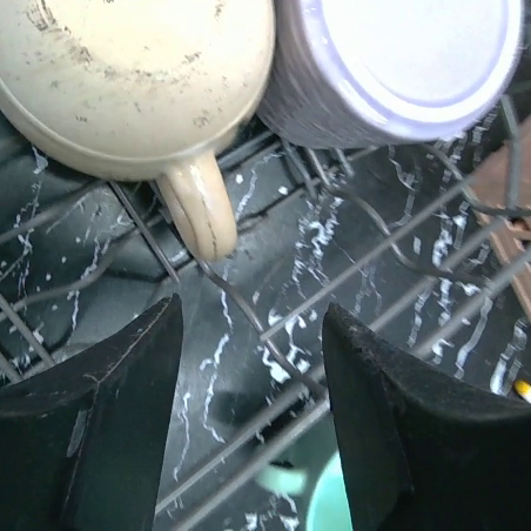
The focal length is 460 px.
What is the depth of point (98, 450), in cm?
7.3
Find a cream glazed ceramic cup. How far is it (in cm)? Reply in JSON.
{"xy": [129, 72], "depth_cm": 12.6}
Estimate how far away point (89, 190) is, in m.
0.214
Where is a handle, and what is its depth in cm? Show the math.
Position in the image: (192, 187)
Endpoints: (173, 220), (228, 200)
Span in the image = √((228 - 173)² + (220 - 200)²) = 59 px
Actual span ≈ 2.2 cm
Distance from the camera = focal length · actual span / span in the image = 460 · 2.2 / 59 = 17.2 cm
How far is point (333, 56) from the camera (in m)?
0.154
